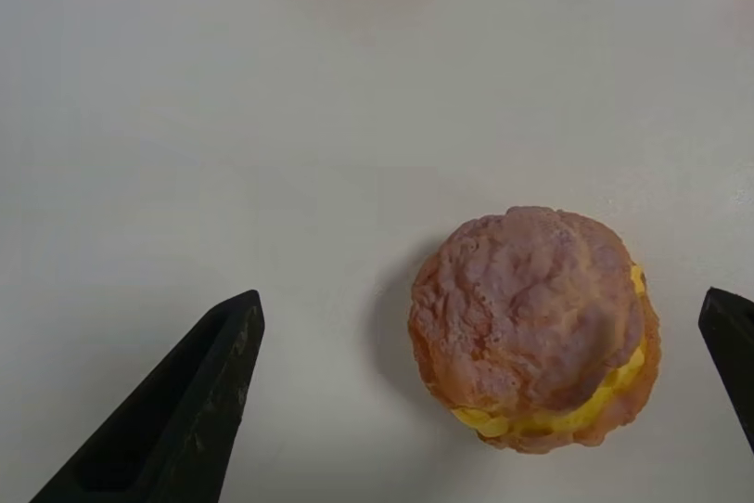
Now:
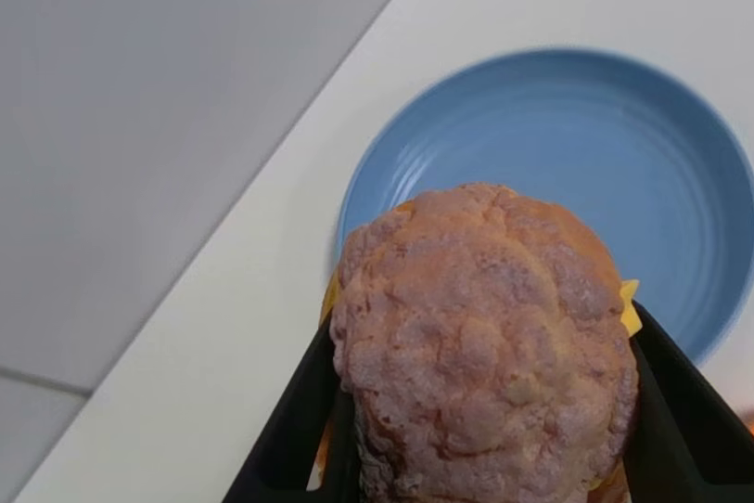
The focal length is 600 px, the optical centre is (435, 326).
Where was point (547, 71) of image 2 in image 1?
out of view
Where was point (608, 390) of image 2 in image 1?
moved
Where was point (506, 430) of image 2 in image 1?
moved
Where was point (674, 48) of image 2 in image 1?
out of view
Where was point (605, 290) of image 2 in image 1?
moved
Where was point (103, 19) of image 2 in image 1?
out of view
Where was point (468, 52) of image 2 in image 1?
out of view
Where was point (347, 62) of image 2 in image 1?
out of view
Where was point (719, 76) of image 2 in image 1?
out of view
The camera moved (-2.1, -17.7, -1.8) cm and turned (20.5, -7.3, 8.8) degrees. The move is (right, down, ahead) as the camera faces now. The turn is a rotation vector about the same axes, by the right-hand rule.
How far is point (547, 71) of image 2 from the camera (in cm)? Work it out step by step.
Match in image 1: out of view, so can't triangulate
Estimated depth ≈ 31.5 cm
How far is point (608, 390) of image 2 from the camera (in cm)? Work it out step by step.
Match in image 1: it moved, so can't triangulate
Estimated depth ≈ 9.8 cm
